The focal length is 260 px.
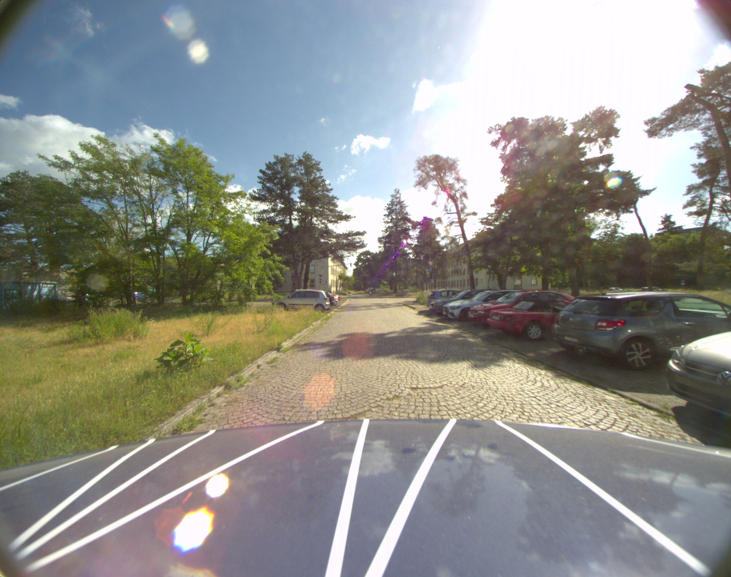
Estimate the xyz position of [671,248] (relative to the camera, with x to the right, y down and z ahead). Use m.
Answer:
(88.22, -12.46, 74.24)

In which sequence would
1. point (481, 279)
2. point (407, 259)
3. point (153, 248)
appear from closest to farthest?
1. point (153, 248)
2. point (407, 259)
3. point (481, 279)

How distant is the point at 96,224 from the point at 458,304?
18.8m

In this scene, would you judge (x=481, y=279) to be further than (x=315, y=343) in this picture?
Yes

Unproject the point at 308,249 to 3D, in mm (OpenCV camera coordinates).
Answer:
(-8320, -5928, 36531)

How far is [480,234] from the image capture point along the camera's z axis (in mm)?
43869

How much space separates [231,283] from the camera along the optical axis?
45.4ft

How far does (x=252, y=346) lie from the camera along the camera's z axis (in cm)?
695

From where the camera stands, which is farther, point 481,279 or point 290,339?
point 481,279

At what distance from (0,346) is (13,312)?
672 centimetres

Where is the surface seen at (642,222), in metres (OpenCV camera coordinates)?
(35.96, -8.96, 33.47)

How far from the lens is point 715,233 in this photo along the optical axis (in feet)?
122

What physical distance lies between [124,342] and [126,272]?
9.21 metres

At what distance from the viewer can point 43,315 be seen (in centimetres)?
1156

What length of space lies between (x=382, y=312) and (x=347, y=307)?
22.1 feet

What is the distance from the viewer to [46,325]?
9.98 meters

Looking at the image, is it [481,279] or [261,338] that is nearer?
[261,338]

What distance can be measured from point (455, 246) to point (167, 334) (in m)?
35.0

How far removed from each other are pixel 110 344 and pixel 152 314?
21.1ft

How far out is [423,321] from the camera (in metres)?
13.1

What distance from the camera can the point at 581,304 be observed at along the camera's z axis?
5.76 metres

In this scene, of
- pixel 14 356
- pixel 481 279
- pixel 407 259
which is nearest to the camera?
pixel 14 356

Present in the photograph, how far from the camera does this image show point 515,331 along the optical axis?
291 inches
